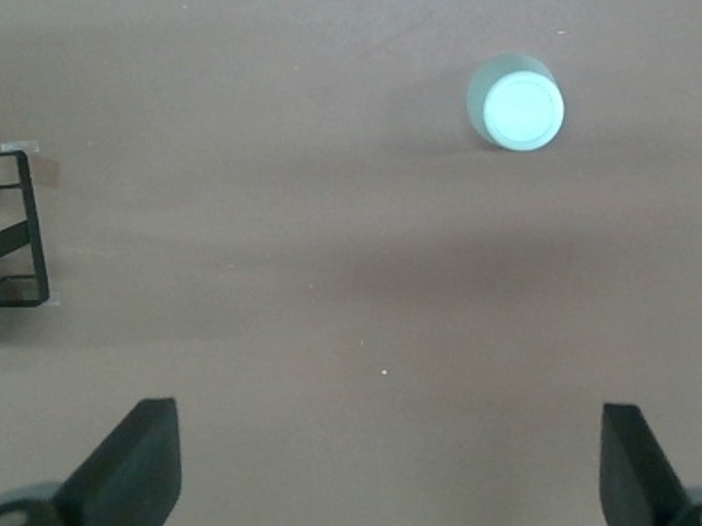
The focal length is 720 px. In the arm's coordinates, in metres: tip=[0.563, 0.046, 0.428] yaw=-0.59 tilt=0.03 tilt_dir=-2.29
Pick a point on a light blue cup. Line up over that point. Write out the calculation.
Light blue cup: at (512, 100)
Where the gripper would land: (429, 156)
Gap right in the image ≈ 0.059 m
Gap up in the image ≈ 0.050 m
Image right, in the arm's axes = (cos(yaw), sin(yaw)) = (cos(-0.59), sin(-0.59)) = (0.831, -0.556)
Image up, in the arm's axes = (-sin(yaw), cos(yaw)) = (0.556, 0.831)
Move = gap right × image right + gap up × image up = 0.059 × (0.831, -0.556) + 0.050 × (0.556, 0.831) = (0.077, 0.009) m
Target = tip + move = (0.563, 0.046) + (0.077, 0.009) = (0.640, 0.055) m
Length of the move = √(0.077² + 0.009²) = 0.078 m
Lined up to begin with (within 0.02 m)? 0.078 ≥ 0.02, so no
